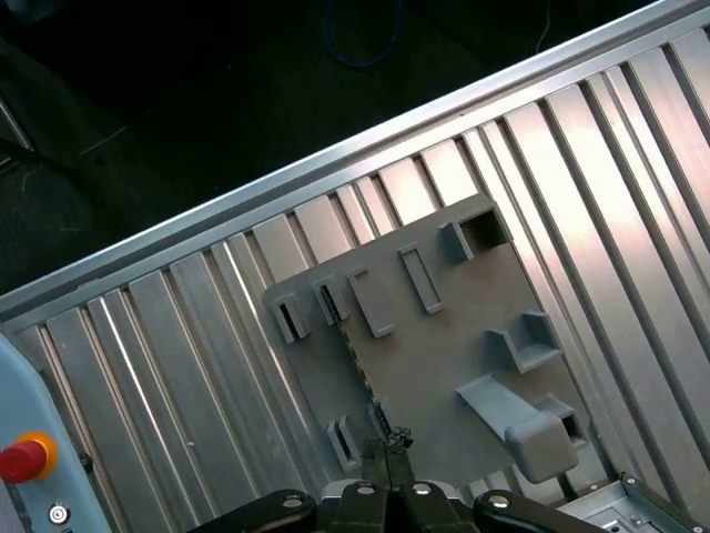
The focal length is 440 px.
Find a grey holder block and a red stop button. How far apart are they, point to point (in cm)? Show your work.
Grey holder block: at (534, 435), depth: about 22.7 cm
Red stop button: at (23, 461), depth: about 32.4 cm
Gap in the image plane: about 34.4 cm
Depth gap = 32.4 - 22.7 = 9.7 cm
Straight-line distance = sqrt(gap in the image plane^2 + depth gap^2) = sqrt(34.4^2 + 9.7^2) = 35.7 cm
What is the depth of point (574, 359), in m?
0.369
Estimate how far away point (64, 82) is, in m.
1.214
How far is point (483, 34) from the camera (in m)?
1.183
